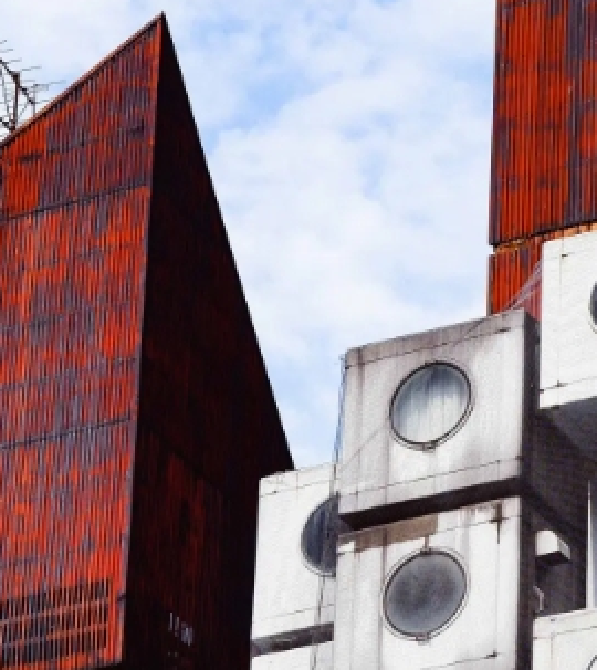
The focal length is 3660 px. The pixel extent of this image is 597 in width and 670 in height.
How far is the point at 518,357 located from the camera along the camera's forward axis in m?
68.1

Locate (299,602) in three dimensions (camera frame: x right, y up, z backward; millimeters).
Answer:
(24, -5298, -72727)

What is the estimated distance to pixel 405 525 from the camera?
6844 centimetres

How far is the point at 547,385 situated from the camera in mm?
66552

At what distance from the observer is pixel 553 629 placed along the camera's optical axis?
2562 inches

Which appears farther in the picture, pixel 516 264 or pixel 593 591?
pixel 516 264

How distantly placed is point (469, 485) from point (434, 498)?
2.96ft

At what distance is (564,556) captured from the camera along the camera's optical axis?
67983 millimetres

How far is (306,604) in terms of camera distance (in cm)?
7260

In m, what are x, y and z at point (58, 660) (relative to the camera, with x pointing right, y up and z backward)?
(-5.20, -7.05, -79.87)

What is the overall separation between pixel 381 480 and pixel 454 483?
1.65 m

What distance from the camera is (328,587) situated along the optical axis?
72139 millimetres

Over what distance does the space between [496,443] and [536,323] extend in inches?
106

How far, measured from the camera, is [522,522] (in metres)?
67.0

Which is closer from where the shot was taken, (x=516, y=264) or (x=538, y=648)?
(x=538, y=648)

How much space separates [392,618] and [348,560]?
67.1 inches

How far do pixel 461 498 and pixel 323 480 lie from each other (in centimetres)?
606

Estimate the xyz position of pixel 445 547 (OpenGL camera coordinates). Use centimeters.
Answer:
(271, -391, -6761)

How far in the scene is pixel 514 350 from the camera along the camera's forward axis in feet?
224

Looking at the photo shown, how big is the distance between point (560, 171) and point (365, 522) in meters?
13.3
